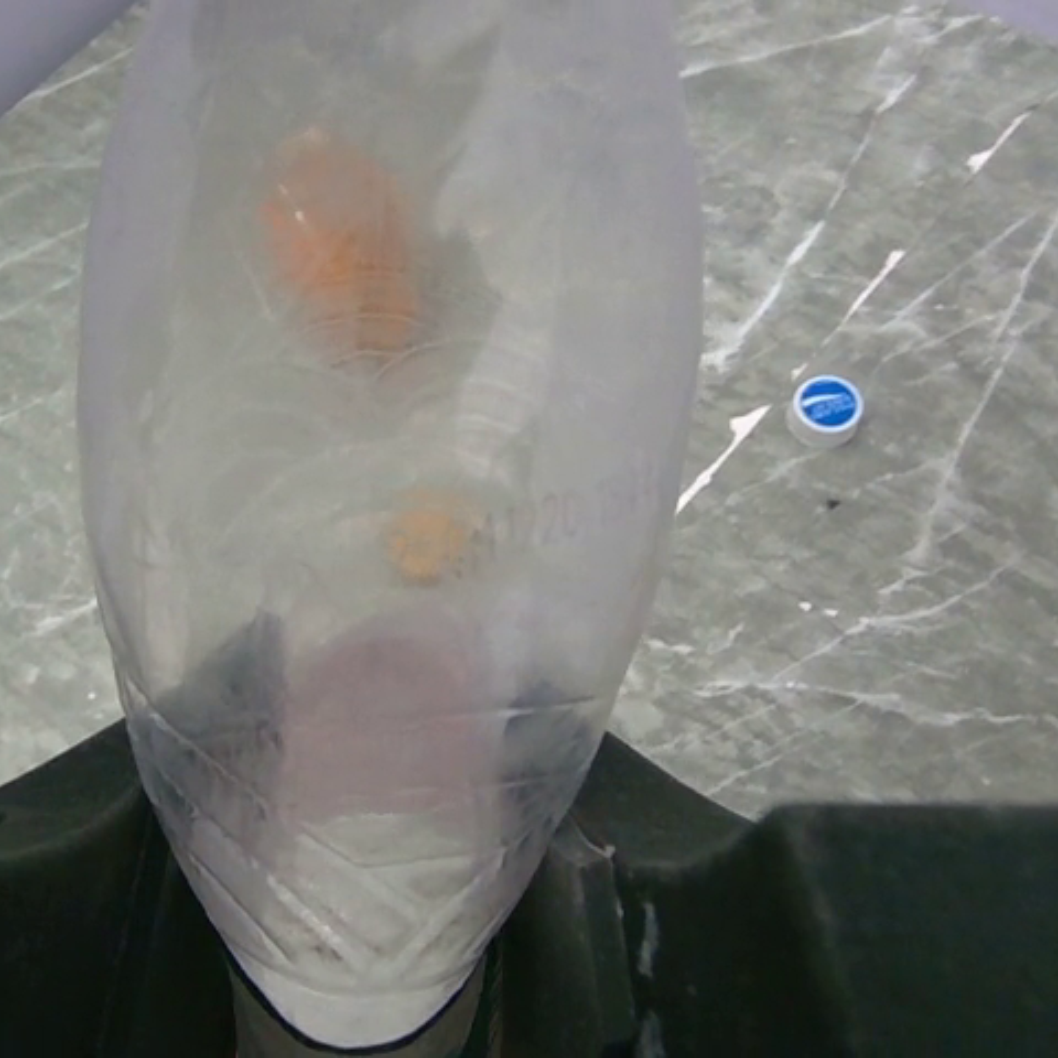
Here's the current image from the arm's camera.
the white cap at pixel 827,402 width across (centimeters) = 3.2
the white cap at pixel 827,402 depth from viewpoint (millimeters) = 432
